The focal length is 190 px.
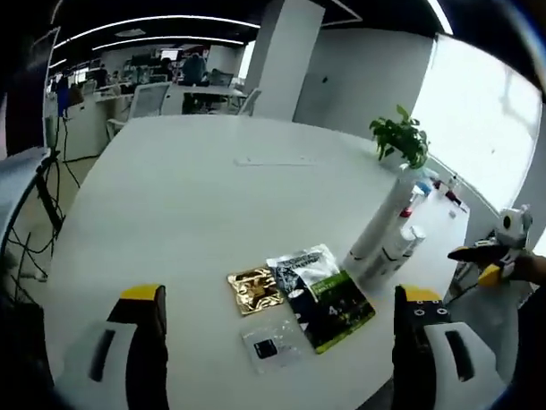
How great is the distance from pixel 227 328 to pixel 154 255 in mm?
150

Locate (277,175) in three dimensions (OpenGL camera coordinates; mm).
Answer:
(13, 81, -511)

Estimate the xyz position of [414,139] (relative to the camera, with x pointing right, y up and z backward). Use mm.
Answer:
(744, 347, -747)

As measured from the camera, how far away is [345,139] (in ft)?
3.81

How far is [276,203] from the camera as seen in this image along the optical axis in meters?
0.41

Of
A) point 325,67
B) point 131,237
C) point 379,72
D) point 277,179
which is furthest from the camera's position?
point 325,67

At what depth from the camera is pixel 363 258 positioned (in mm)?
272

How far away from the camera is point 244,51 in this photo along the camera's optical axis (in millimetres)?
4183

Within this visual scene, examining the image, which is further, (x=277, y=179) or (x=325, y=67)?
(x=325, y=67)

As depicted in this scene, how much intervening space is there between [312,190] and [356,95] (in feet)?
9.26

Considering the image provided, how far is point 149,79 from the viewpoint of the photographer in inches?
109.70

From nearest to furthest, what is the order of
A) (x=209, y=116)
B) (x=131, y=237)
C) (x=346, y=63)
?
(x=131, y=237), (x=209, y=116), (x=346, y=63)

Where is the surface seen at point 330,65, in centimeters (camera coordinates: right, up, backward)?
(101.7, 252.5, -263.5)

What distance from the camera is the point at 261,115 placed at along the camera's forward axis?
2854 millimetres

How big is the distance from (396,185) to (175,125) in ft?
2.69

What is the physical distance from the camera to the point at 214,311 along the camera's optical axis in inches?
7.88

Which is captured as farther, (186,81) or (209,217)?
(186,81)

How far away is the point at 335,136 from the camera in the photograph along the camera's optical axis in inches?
44.85

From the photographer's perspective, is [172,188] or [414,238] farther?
[172,188]

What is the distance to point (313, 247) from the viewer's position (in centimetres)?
32.2

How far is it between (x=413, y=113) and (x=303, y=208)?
8.223ft

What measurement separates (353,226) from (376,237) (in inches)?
6.13

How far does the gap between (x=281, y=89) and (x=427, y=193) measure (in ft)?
8.91
